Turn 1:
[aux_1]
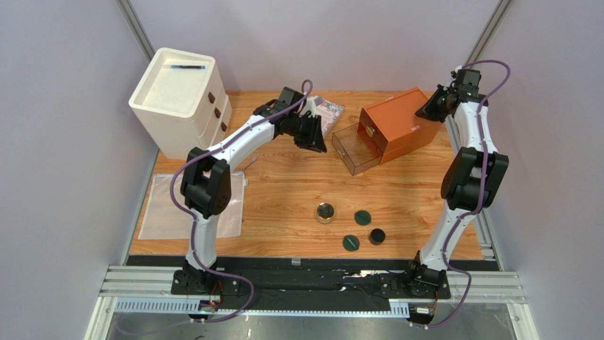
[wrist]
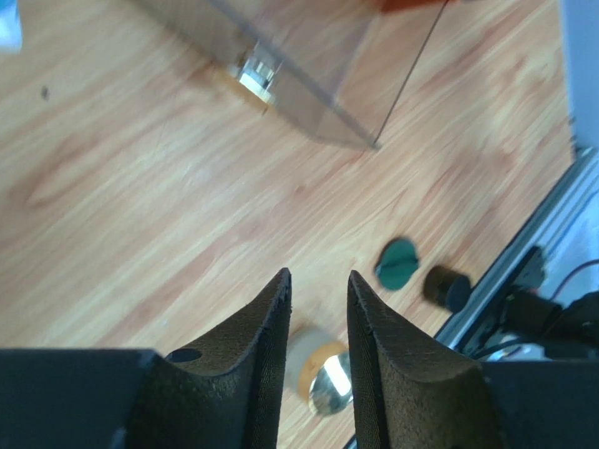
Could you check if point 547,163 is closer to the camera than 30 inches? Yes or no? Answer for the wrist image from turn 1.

Yes

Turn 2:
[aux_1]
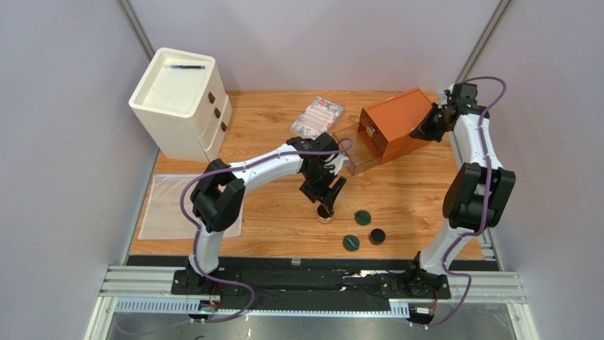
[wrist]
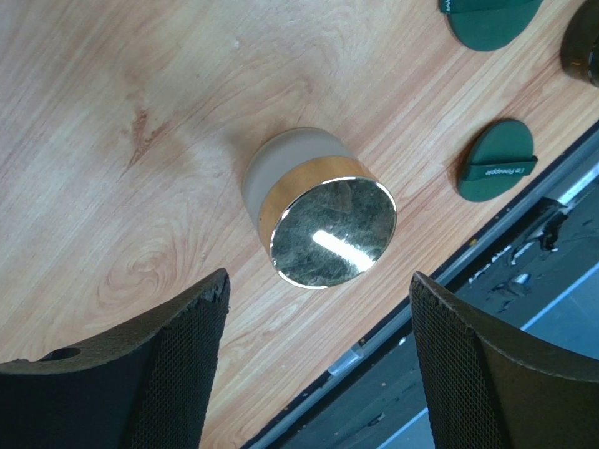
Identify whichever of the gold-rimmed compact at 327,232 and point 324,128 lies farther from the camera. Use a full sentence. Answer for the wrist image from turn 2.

Of the gold-rimmed compact at 327,232 and point 324,128, the more distant from the viewpoint is point 324,128.

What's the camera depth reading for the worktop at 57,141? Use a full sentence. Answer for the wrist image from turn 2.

From where the picture was taken, the worktop at 57,141 is about 6.0 inches away.

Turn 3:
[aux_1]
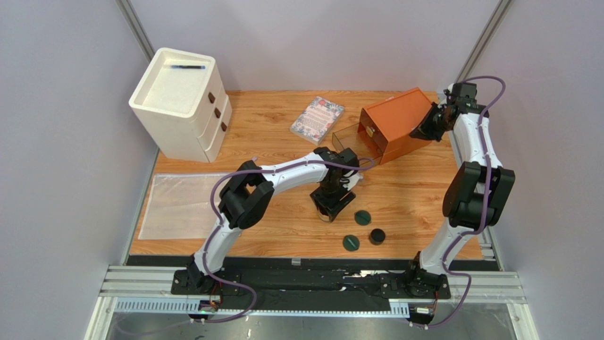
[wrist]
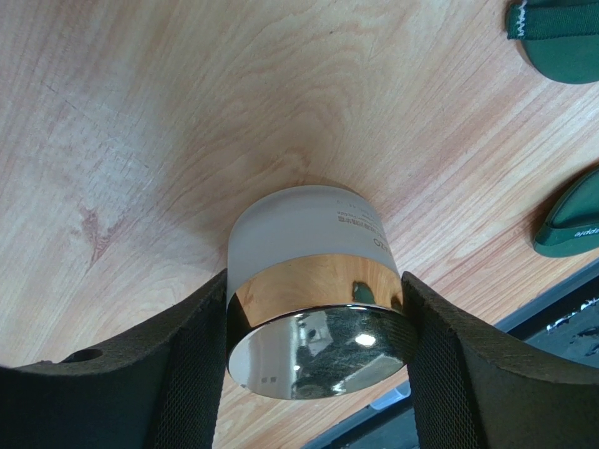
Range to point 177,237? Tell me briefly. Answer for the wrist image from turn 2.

The camera is separated from point 177,237 by 7.6 inches.

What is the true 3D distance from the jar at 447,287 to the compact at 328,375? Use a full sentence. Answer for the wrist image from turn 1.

Between the jar at 447,287 and the compact at 328,375, the distance is 6.7 inches.

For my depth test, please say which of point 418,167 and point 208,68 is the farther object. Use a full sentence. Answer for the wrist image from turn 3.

Depth comparison of point 418,167 and point 208,68: the farther is point 418,167.

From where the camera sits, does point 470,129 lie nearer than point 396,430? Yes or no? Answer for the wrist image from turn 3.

Yes

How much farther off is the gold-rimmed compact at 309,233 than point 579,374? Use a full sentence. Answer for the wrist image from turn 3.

Relative to point 579,374, the gold-rimmed compact at 309,233 is further back by 2.3 inches.

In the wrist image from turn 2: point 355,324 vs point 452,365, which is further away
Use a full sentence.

Of the two, point 355,324 and point 452,365, the farther is point 355,324.

